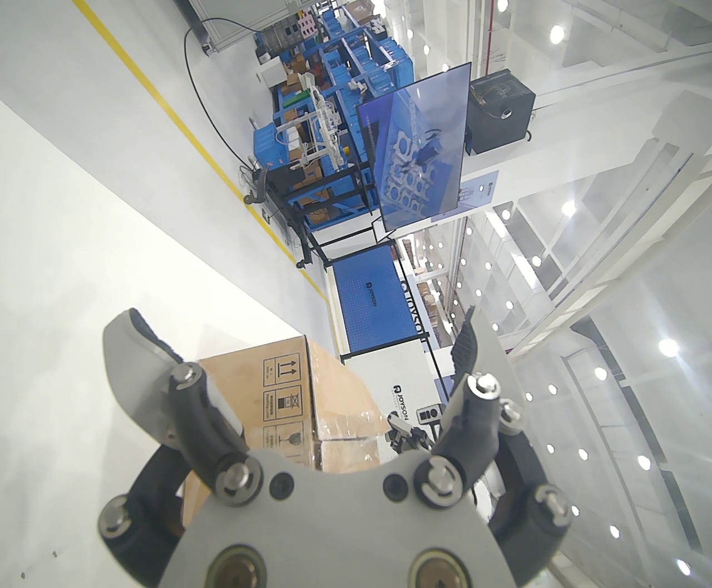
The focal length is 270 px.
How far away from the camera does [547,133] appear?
303.2cm

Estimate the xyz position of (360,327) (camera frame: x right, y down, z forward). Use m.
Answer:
(0.277, 0.387, 3.642)

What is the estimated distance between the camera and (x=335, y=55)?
13.054 ft

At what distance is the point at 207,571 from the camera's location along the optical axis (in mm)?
45

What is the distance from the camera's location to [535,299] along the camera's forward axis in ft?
15.903

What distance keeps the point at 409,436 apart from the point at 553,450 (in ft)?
22.645

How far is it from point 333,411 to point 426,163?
8.363ft

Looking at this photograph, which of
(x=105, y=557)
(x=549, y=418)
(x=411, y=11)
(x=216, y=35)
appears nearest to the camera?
(x=105, y=557)

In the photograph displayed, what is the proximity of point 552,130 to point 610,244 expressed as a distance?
193.9 centimetres

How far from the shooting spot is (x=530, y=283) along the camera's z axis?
477.5 cm

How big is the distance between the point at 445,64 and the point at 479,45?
2.210 ft

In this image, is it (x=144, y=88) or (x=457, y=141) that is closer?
(x=144, y=88)

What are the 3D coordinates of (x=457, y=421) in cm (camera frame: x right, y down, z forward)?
(3.2, 3.3, 7.1)

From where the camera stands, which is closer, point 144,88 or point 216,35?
point 144,88

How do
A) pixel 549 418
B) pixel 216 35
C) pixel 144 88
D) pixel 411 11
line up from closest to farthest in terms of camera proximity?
pixel 144 88 → pixel 216 35 → pixel 411 11 → pixel 549 418

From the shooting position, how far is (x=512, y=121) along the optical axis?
292.3 centimetres

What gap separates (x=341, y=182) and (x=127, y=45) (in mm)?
1879

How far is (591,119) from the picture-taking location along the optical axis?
2895 millimetres

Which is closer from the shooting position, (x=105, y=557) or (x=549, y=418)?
(x=105, y=557)

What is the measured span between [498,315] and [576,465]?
3.193m

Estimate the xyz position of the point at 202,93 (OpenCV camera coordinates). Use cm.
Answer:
(-106.2, -157.8, 195.5)

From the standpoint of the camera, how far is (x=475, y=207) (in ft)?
11.852

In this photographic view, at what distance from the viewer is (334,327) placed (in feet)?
12.161
